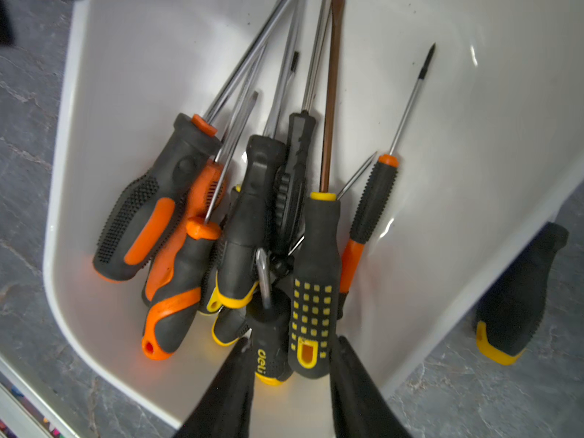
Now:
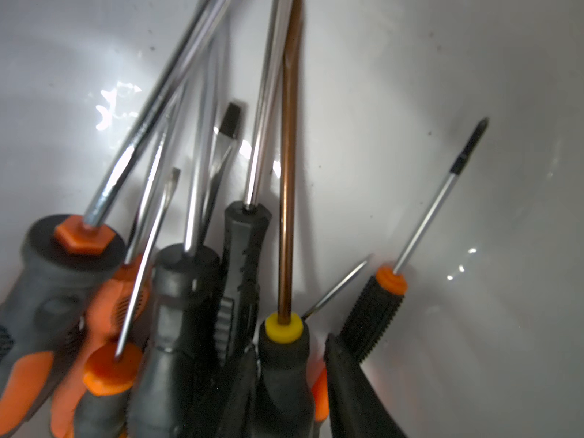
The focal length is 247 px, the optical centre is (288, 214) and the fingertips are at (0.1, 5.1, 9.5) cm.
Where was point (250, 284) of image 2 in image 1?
[301, 167]
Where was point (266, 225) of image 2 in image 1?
[314, 124]
